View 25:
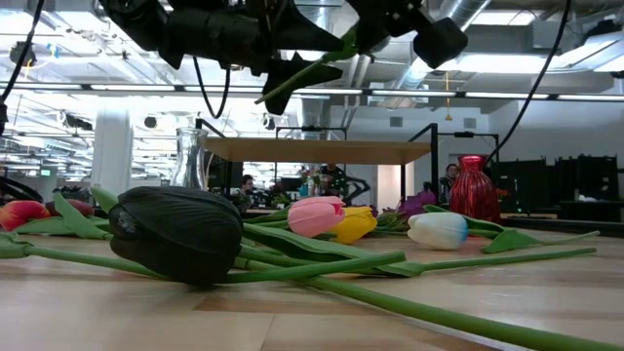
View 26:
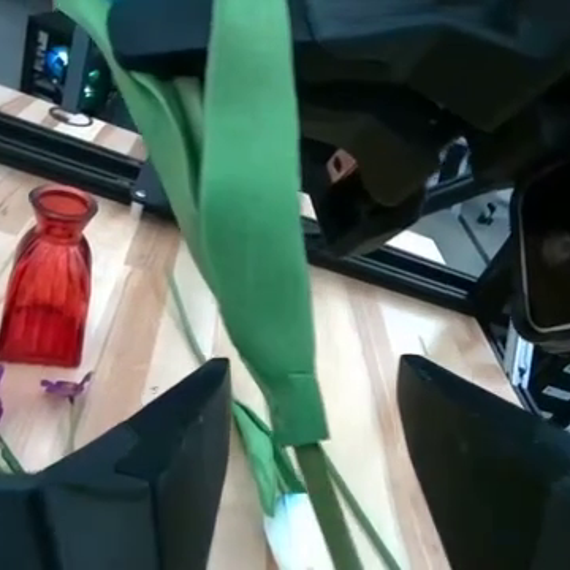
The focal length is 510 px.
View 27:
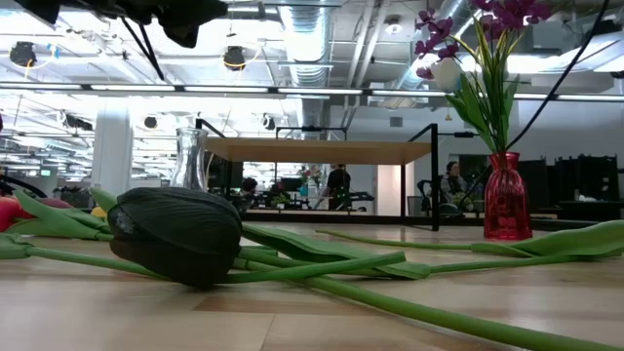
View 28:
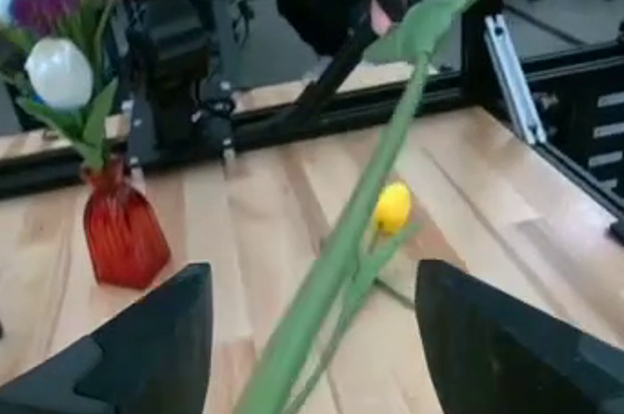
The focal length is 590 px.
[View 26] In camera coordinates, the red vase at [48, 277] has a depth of 305 millimetres.
